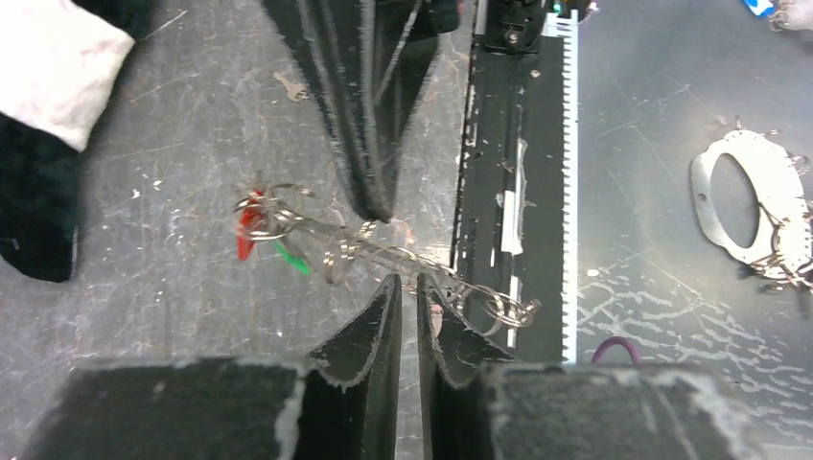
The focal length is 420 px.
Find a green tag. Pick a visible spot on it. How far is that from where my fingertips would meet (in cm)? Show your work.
Where the fingertips would meet: pixel (407, 283), depth ≈ 14.9 cm
Green tag: pixel (291, 259), depth ≈ 43.0 cm
Ahead = object depth - fingertip depth = 43.0 - 14.9 = 28.1 cm
Right of the fingertips ≈ -12.4 cm
Down from the fingertips ≈ 1.0 cm
Total distance = √(ahead² + right² + down²) = √(28.1² + (-12.4)² + 1.0²) = 30.7 cm
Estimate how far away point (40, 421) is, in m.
0.381
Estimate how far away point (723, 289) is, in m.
0.423
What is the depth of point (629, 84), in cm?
49.8
